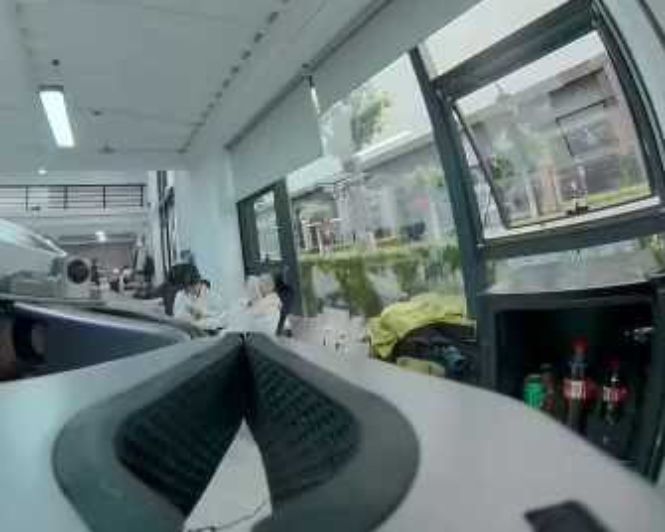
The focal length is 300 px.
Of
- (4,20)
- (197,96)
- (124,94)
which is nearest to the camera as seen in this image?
(4,20)

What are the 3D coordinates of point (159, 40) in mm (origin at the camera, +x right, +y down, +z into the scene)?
(-1215, -1654, 1547)

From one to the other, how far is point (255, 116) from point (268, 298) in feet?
5.880

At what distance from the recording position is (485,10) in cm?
113.6

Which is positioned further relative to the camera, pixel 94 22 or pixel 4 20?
pixel 94 22

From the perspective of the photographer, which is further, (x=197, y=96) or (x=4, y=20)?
(x=197, y=96)

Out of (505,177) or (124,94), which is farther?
(124,94)

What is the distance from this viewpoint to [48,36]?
40.88 inches

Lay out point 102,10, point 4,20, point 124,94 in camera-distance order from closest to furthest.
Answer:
point 4,20, point 102,10, point 124,94

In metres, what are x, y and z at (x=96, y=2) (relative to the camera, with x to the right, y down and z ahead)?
(-1.383, -1.592, 0.987)

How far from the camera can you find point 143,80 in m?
1.935

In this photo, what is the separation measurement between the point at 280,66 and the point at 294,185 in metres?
1.041

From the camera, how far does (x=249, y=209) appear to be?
3.282 metres

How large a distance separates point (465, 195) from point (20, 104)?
3689 millimetres

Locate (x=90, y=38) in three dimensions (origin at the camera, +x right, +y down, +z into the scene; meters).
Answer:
(-1.651, -1.565, 1.241)

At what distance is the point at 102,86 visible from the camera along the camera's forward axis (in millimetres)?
1796

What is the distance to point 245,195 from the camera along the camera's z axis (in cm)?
308.7

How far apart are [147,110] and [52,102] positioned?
3.779 ft

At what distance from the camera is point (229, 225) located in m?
3.358

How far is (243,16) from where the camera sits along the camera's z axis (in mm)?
1589

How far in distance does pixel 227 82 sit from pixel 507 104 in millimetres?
2352

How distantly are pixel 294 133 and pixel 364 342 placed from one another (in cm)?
163.9

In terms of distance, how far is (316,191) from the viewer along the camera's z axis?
95.79 inches
